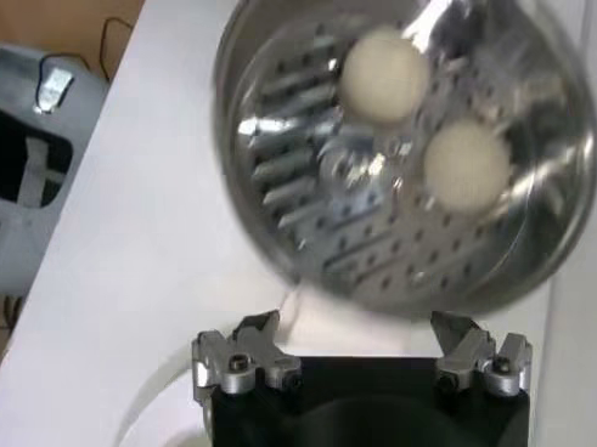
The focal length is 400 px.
### How much extra depth does the spot at pixel x=95, y=198 have over the spot at pixel x=586, y=219?
The offset in depth of the spot at pixel x=95, y=198 relative to the spot at pixel x=586, y=219 is 0.190 metres.

### Could you estimate how far the spot at pixel x=370, y=128 is from the camera?
The picture puts the spot at pixel x=370, y=128 at a depth of 0.347 metres.

### I want to know how far the spot at pixel x=370, y=128 is from the spot at pixel x=95, y=198.
The actual distance between the spot at pixel x=370, y=128 and the spot at pixel x=95, y=198 is close to 0.315 metres.

### Where along the depth axis is the spot at pixel x=428, y=55, counting from the camera?
The range from the camera to the spot at pixel x=428, y=55 is 0.363 metres.

